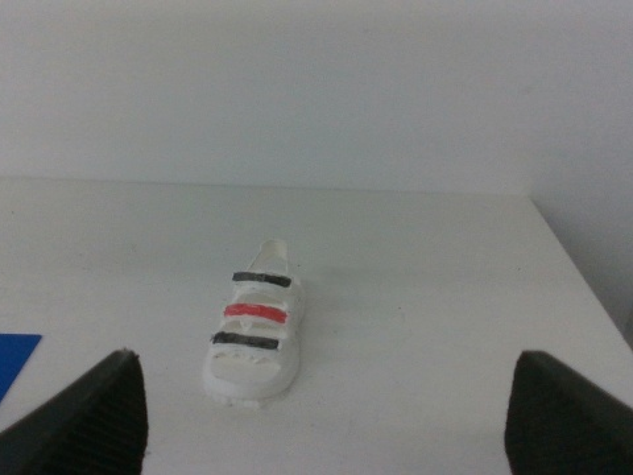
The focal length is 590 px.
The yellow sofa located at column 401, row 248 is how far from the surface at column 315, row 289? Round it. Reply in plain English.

I can't tell, because I don't see any yellow sofa.

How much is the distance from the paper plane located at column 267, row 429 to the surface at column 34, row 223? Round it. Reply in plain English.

I'd need a view that shows the paper plane, and this one doesn't.

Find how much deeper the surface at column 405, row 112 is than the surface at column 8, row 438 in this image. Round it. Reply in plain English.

53cm.

